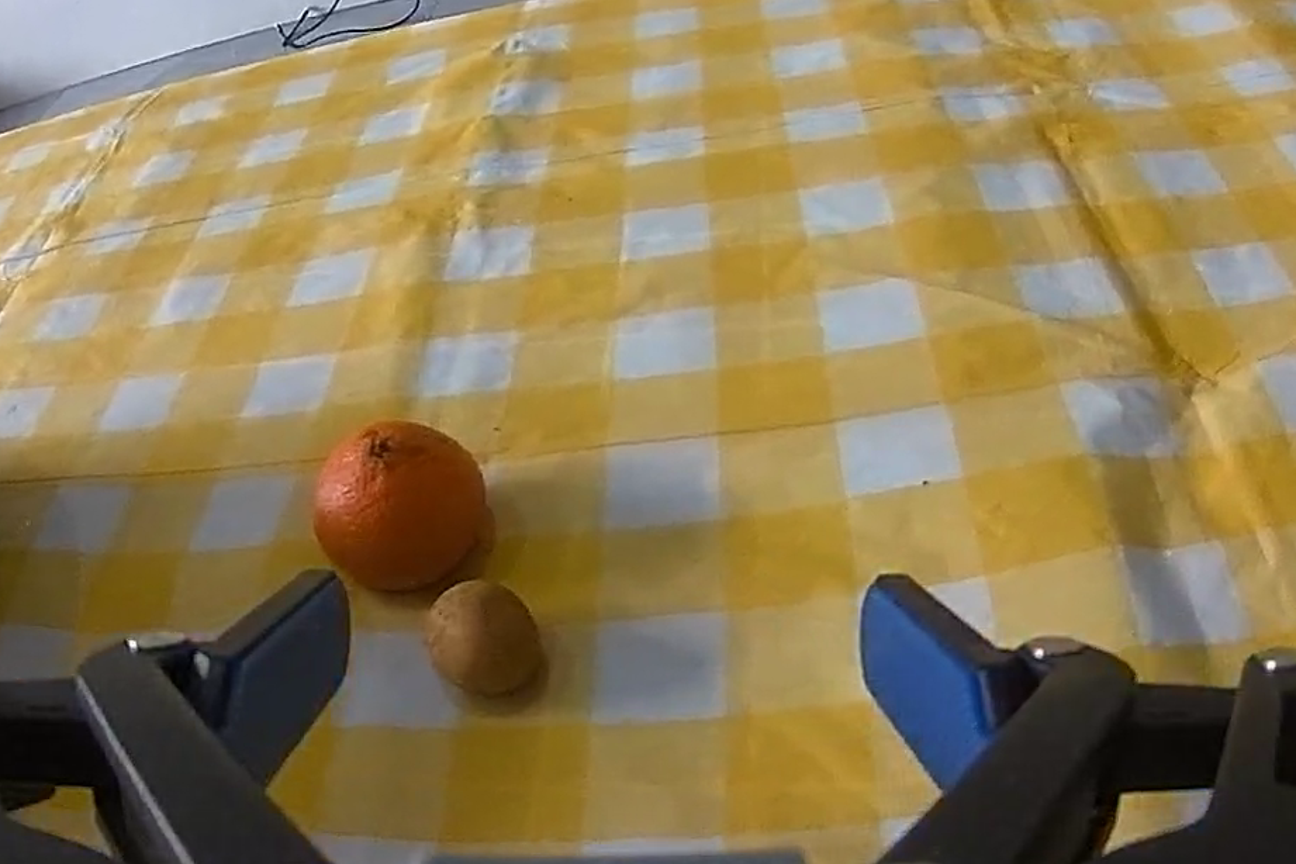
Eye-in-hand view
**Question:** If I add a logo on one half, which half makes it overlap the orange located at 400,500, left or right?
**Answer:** left

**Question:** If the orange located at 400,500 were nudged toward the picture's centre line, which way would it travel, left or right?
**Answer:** right

